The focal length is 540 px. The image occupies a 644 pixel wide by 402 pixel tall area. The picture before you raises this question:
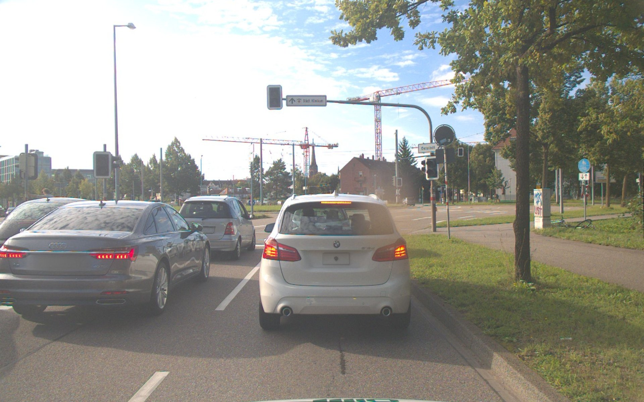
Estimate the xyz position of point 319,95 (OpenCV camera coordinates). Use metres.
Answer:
(-0.33, -4.22, 23.52)

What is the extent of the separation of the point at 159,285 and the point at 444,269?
530 centimetres

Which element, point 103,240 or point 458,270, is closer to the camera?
point 103,240

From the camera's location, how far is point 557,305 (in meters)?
6.81

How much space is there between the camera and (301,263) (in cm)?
580

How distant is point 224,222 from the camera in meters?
13.3

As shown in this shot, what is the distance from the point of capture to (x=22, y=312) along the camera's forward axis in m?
6.27

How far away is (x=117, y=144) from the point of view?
2659cm

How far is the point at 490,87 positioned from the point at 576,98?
2462cm

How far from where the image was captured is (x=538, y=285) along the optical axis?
7.96m

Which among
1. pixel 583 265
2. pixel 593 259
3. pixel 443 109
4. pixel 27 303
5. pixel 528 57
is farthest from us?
pixel 593 259

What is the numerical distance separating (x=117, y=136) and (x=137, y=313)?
21801mm

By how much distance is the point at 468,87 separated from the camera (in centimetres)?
955

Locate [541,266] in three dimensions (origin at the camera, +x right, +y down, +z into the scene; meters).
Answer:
(3.95, 1.21, 9.96)

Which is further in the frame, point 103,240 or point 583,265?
point 583,265

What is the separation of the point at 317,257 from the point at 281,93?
18.0 m

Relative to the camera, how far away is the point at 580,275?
352 inches

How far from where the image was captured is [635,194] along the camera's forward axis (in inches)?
668

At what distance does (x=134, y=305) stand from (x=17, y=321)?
1351 mm

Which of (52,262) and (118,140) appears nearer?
(52,262)

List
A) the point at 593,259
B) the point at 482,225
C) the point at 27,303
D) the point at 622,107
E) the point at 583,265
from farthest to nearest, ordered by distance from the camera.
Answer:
the point at 482,225
the point at 622,107
the point at 593,259
the point at 583,265
the point at 27,303

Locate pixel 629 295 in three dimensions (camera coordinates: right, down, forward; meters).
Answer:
(4.03, 1.25, 7.22)

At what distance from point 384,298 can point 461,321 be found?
1.09m
